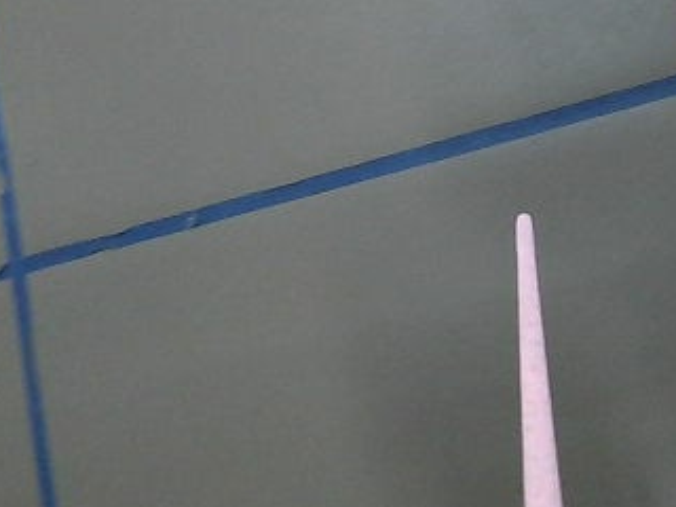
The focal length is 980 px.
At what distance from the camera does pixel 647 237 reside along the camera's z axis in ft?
1.489

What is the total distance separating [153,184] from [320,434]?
17.0cm

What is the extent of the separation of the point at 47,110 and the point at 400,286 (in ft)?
0.797

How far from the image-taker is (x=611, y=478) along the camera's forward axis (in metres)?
0.449

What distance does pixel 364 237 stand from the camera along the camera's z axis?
0.511 m

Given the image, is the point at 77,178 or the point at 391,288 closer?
the point at 391,288

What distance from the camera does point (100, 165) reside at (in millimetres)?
578

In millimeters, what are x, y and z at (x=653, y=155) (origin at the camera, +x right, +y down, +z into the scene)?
(152, -47, 456)

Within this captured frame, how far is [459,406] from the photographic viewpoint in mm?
482

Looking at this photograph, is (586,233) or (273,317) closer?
(586,233)

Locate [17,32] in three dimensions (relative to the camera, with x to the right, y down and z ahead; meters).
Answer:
(-0.188, -0.131, 0.609)

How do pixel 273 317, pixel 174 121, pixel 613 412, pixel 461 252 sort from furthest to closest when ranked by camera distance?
pixel 174 121 → pixel 273 317 → pixel 461 252 → pixel 613 412

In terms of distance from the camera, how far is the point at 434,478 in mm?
484

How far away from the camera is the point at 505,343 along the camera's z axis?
47.6cm

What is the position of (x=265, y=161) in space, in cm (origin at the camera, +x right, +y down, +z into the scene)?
(-3.9, -5.0, 53.8)

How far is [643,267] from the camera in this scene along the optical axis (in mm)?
453

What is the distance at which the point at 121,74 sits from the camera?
57.9cm

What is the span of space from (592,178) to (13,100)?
34.8 centimetres

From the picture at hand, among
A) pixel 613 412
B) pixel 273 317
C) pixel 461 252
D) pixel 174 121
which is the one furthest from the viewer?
pixel 174 121

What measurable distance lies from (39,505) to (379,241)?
244 millimetres

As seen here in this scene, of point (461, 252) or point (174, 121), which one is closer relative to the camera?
point (461, 252)

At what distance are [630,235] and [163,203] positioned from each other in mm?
258

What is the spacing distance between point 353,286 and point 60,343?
17.9 centimetres
